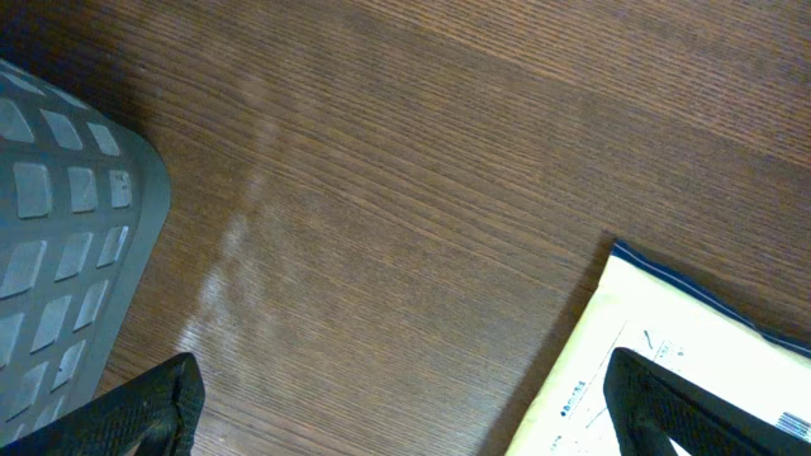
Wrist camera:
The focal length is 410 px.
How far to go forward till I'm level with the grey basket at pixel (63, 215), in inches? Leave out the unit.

3.1

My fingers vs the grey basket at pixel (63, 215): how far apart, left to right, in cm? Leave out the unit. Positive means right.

-13.8

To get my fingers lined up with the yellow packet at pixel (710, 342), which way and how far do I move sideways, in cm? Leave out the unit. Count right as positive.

14.8

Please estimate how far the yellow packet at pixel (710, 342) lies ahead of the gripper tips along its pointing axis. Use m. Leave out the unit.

0.082

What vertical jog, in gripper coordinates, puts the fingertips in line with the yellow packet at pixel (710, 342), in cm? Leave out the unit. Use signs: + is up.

-6.4

